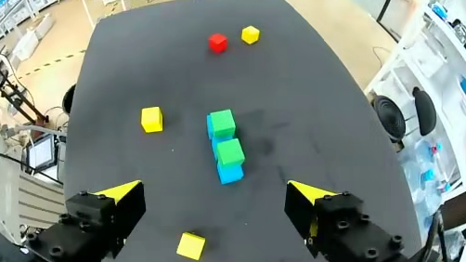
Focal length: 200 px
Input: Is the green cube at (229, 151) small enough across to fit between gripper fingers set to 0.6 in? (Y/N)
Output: N
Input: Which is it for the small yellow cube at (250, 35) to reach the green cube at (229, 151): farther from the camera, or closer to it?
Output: closer
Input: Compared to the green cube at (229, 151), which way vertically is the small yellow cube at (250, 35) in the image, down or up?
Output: up
